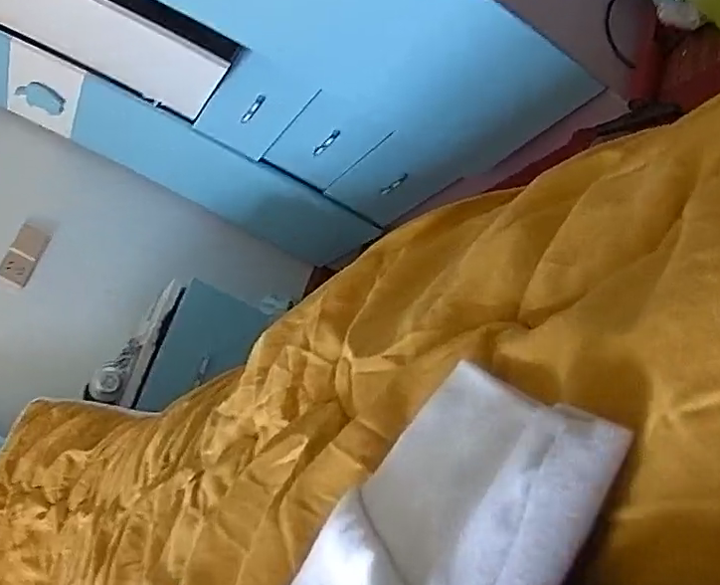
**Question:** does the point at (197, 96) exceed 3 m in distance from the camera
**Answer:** nope

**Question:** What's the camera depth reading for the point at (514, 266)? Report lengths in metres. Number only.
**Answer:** 0.25

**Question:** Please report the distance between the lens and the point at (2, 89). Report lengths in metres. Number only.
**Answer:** 1.87

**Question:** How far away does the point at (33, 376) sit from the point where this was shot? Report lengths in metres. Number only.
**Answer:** 1.86

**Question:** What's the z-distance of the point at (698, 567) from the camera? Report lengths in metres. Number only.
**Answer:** 0.10

